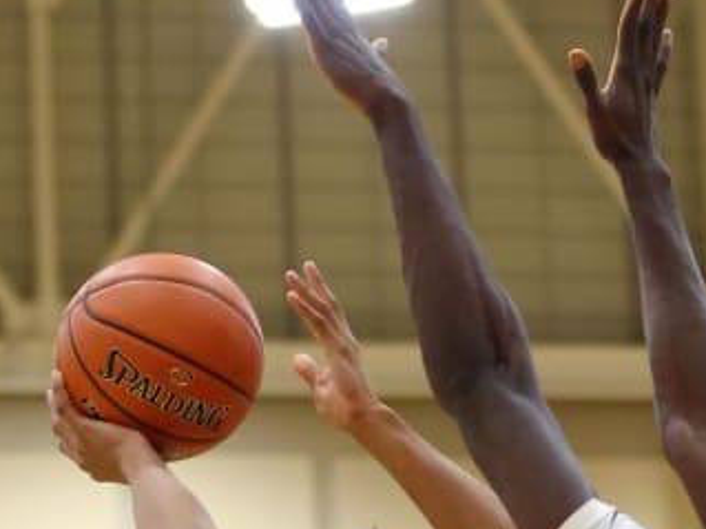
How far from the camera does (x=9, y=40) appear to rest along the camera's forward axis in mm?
16886

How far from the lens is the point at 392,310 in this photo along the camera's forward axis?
16997 millimetres

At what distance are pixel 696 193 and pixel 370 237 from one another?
207 centimetres

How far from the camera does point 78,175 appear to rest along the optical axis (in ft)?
55.5

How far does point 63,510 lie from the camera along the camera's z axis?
16.2 m

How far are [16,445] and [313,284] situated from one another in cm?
1151

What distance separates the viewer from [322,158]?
17.1m

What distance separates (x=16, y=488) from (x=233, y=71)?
2748 mm

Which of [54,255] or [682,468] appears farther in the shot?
[54,255]

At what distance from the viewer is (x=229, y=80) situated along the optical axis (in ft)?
54.5

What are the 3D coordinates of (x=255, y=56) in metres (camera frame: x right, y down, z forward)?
(-0.59, -1.27, 17.16)

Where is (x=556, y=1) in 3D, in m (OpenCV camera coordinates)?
(1.27, -1.64, 17.50)

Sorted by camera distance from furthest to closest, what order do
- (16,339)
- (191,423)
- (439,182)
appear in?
1. (16,339)
2. (191,423)
3. (439,182)

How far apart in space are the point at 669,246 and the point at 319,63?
2.22ft

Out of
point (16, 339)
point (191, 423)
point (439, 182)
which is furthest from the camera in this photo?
point (16, 339)

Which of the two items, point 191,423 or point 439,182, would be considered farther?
point 191,423

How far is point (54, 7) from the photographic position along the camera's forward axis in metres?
16.8

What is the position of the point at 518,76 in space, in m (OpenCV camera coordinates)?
(1.03, -1.17, 17.38)

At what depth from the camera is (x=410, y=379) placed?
16.4 m

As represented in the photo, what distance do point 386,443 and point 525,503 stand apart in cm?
126

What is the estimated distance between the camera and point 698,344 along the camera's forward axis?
15.2 ft

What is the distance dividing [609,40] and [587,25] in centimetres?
17

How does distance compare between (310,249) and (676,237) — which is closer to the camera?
(676,237)
